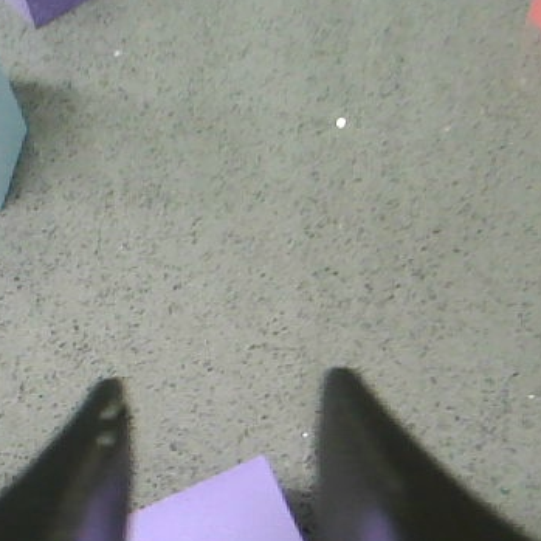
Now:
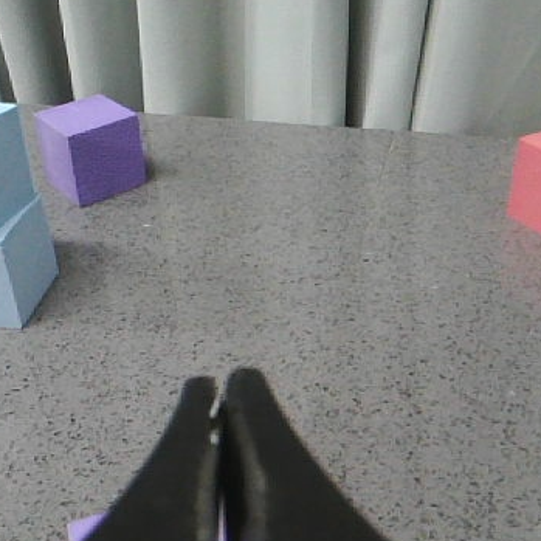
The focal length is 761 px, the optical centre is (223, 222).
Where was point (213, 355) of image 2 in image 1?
[213, 237]
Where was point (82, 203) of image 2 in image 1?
[38, 23]
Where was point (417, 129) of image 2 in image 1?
out of view
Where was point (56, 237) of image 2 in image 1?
[16, 76]
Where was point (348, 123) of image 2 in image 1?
out of view
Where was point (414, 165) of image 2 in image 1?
out of view
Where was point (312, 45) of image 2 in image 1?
out of view
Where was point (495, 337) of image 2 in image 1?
[511, 195]
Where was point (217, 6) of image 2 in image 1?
out of view
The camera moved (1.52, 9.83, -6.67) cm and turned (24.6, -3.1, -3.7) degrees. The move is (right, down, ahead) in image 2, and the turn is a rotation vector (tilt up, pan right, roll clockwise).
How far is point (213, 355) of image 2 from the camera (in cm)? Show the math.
Match in image 1: (213, 237)
Lens distortion: small
With the camera's turn undone = (213, 237) rotated by (-24.6, 3.1, 3.7) degrees = (243, 589)
Disparity in y = 589 − 355 = 234 px
Pixels from centre = 589 − 222 = 367 px
Depth = (focal length × move down − pixels from centre × move ahead) / disparity = (761 × 9.83 − 367 × (-6.67)) / 234 = (7480.63 − (-2447.89)) / 234 = 9928.52 / 234 = 42.4 cm
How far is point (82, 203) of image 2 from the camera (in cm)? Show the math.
Match in image 1: (38, 23)
Lens distortion: small
With the camera's turn undone = (38, 23) rotated by (-24.6, 3.1, 3.7) degrees = (87, 346)
Disparity in y = 346 − 203 = 143 px
Pixels from centre = 346 − 222 = 124 px
Depth = (focal length × move down − pixels from centre × move ahead) / disparity = (761 × 9.83 − 124 × (-6.67)) / 143 = (7480.63 − (-827.08)) / 143 = 8307.71 / 143 = 58.1 cm
